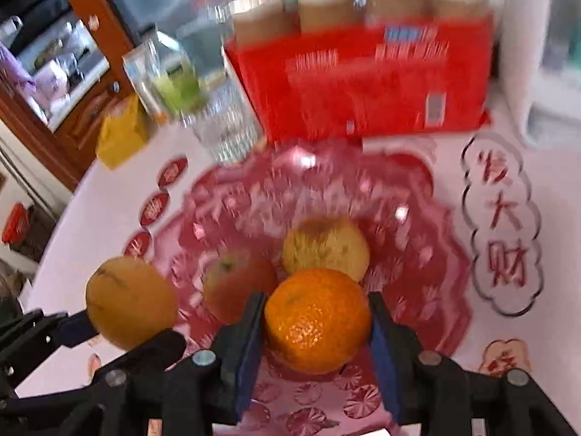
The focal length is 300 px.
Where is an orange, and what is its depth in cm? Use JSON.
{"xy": [317, 319], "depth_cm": 9.5}
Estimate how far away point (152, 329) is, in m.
0.13
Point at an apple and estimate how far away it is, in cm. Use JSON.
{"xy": [237, 282], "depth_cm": 23.5}
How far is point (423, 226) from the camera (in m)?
0.23
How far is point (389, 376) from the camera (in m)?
0.08
